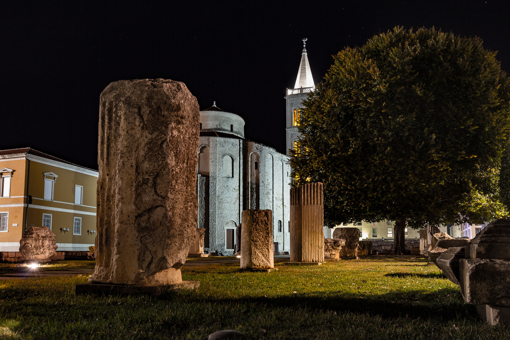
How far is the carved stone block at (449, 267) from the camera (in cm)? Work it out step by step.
Edges: (456, 247), (456, 284)
True span: about 35.6 cm
Apparent span = 284 - 247 = 37 px
Focal length: about 400 px
Depth = focal length * true span / apparent span = 400 * 35.6 / 37 = 384.9 cm
